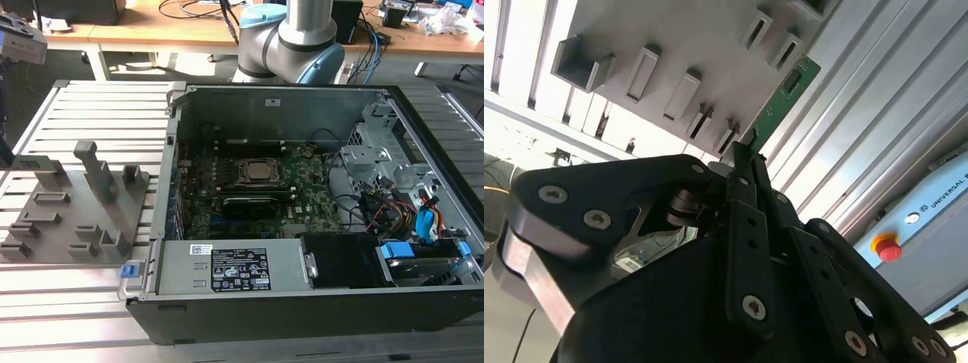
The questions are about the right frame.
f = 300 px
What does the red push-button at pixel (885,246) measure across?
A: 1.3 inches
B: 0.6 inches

A

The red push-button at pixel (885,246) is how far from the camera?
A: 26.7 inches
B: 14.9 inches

B

